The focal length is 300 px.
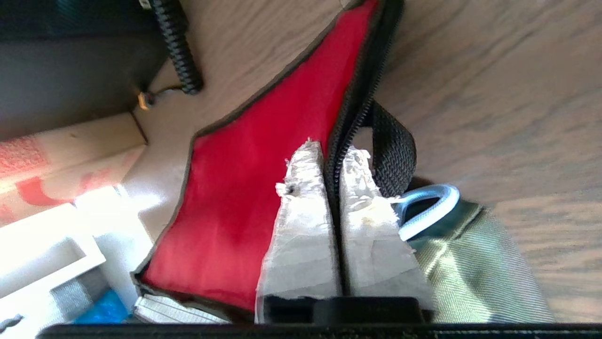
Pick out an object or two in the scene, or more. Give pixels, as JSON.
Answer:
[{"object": "strap", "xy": [392, 150]}]

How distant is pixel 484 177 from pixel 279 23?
7.86 inches

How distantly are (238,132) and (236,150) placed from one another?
2.0 centimetres

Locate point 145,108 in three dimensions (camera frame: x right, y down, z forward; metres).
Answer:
(-0.244, -0.096, 0.468)

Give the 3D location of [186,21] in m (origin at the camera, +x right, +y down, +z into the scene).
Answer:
(-0.124, -0.159, 0.321)

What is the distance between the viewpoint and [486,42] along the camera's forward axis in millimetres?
171

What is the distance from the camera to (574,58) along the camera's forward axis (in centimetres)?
15.2

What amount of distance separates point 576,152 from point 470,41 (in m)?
0.086

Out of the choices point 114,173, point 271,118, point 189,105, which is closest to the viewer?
point 271,118

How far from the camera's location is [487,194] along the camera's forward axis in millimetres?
205

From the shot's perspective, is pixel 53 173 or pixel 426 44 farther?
pixel 53 173

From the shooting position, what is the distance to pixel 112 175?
1.866ft

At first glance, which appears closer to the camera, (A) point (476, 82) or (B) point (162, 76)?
(A) point (476, 82)

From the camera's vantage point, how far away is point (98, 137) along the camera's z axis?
18.64 inches

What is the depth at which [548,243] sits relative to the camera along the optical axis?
193mm

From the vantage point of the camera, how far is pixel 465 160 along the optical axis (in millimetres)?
203

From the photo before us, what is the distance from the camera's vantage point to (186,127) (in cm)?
41.1

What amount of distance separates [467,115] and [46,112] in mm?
454
